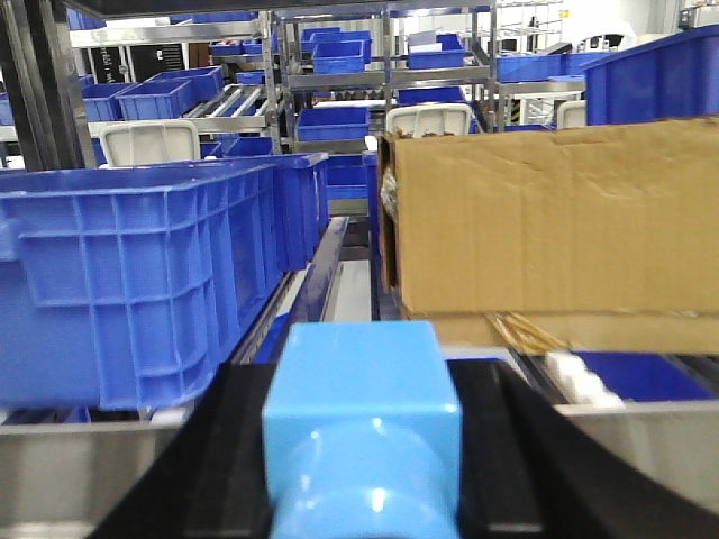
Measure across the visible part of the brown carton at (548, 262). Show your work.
True size ~ 18.3 cm
Edges: (548, 131), (548, 350)
Apparent size = 350 - 131 = 219 px
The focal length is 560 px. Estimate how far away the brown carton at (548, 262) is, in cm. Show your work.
Distance from the camera = focal length * true size / apparent size = 560 * 18.3 / 219 = 46.8 cm
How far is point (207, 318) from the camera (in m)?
0.430
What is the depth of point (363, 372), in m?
0.094
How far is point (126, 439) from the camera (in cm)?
35.2
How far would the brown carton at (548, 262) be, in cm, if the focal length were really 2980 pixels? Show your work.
Distance from the camera = focal length * true size / apparent size = 2980 * 18.3 / 219 = 249.0 cm
